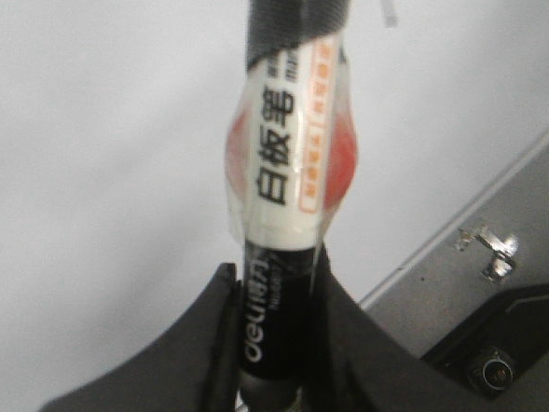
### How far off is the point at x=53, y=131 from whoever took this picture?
19.9 centimeters

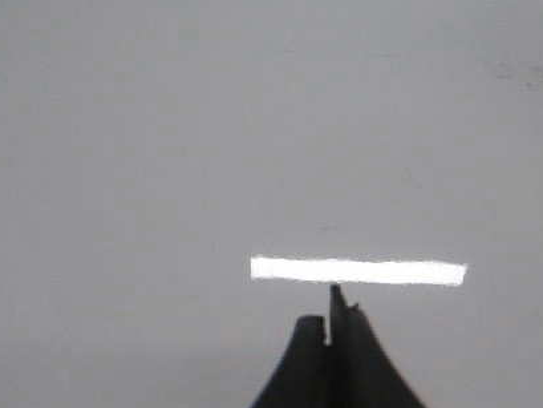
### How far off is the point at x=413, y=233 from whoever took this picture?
34.2 centimeters

